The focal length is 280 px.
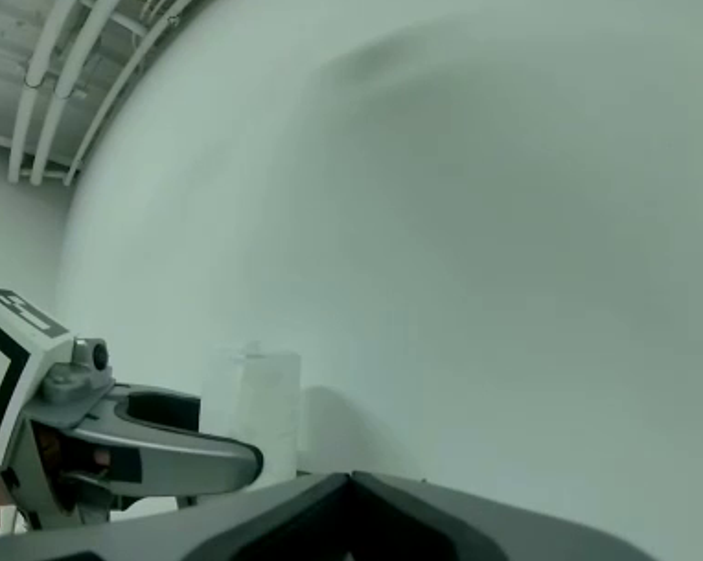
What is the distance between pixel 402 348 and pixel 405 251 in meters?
0.071

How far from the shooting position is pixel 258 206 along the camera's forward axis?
0.297 m

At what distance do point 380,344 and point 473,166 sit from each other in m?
0.147

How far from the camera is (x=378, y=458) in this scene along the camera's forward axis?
0.580 feet

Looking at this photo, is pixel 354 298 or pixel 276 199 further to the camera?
pixel 276 199

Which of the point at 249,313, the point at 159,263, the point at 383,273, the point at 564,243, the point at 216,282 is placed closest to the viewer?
the point at 564,243

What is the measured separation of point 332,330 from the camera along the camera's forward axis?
21.9 centimetres

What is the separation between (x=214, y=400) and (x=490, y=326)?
17.9 cm

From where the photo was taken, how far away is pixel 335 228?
23.8cm

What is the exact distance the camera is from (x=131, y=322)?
0.445m

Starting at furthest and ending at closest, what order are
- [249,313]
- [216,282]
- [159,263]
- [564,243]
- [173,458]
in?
[159,263] > [216,282] > [249,313] > [564,243] > [173,458]

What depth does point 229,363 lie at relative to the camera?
15.0 cm

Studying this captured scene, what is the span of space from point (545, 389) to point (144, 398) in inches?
10.69

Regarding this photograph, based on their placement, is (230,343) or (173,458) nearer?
(173,458)

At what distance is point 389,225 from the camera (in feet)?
0.701

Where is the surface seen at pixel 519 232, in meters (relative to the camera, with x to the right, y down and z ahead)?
(0.108, -0.034, 0.166)

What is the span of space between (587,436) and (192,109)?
71.7 centimetres

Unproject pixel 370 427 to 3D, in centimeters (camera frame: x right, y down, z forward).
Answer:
(1.5, 10.8, 18.6)

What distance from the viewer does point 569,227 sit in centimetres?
15.1

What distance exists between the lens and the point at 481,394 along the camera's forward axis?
0.511 feet

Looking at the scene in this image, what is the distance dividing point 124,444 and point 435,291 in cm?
19.9

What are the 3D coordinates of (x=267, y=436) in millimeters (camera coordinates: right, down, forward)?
(-49, 88, 139)

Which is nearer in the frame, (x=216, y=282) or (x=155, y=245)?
(x=216, y=282)
